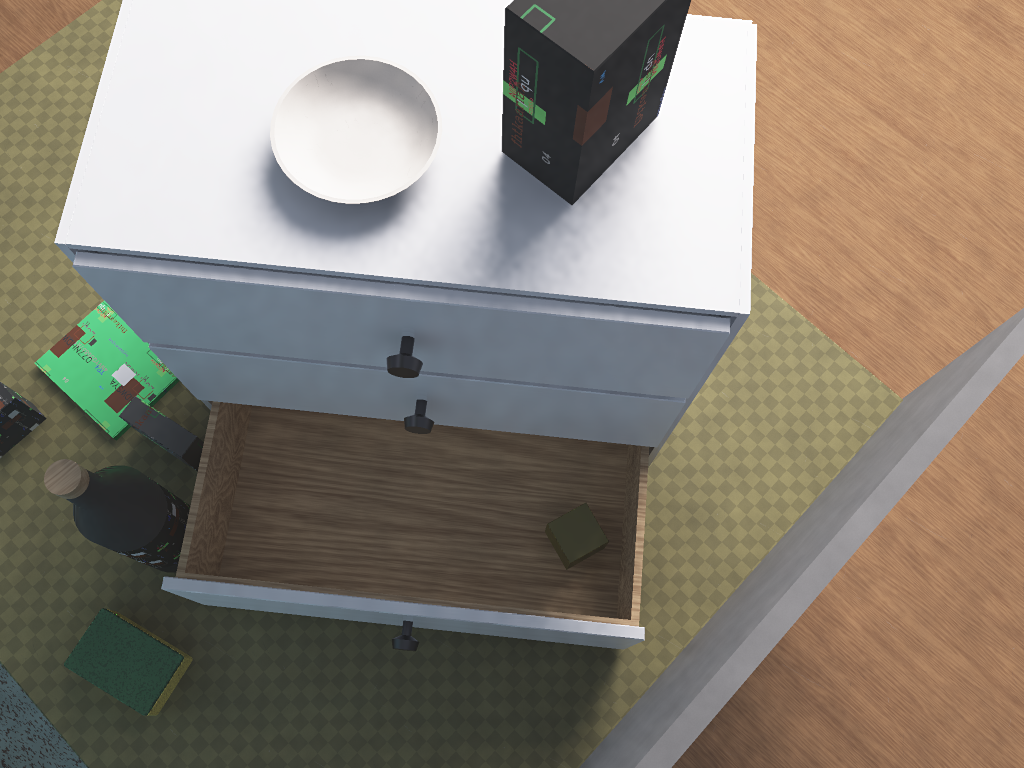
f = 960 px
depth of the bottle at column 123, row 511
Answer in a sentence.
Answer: From where the picture was taken, the bottle at column 123, row 511 is about 86.8 cm away.
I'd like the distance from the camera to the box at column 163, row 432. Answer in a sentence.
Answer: In camera coordinates, the box at column 163, row 432 has a depth of 104.0 cm.
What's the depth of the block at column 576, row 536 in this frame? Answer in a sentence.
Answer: The camera's distance to the block at column 576, row 536 comes out to 102.9 cm.
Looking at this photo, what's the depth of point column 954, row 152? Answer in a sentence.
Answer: From where the picture was taken, point column 954, row 152 is about 201.3 cm away.
